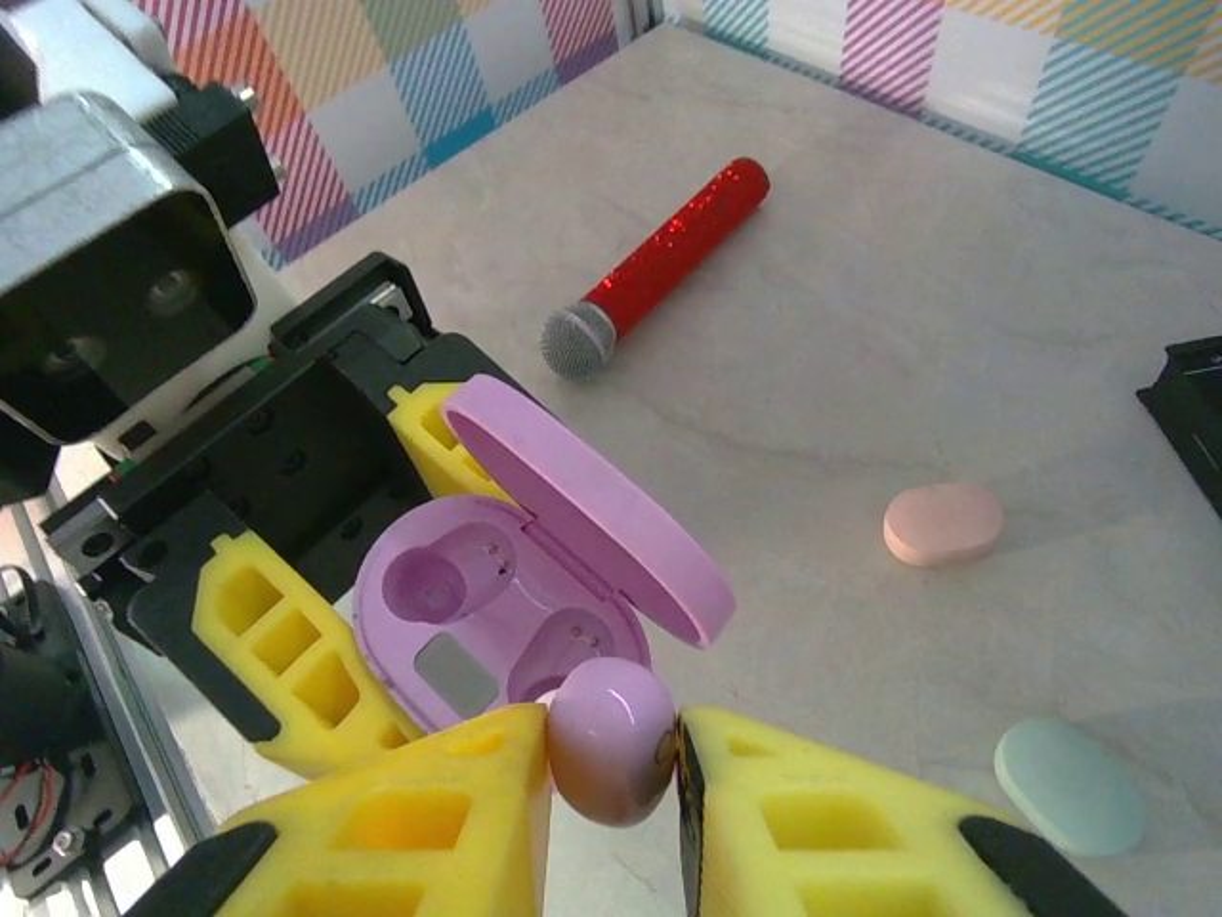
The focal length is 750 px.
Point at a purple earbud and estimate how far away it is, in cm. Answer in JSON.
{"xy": [611, 734], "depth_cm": 8.3}
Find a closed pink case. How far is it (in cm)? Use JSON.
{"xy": [940, 526], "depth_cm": 39.6}
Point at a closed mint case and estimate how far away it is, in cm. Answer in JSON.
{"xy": [1070, 784], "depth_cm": 32.1}
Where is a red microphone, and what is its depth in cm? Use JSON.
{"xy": [659, 264], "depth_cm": 52.8}
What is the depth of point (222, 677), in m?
0.131
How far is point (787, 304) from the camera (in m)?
0.534
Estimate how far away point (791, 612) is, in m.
0.411
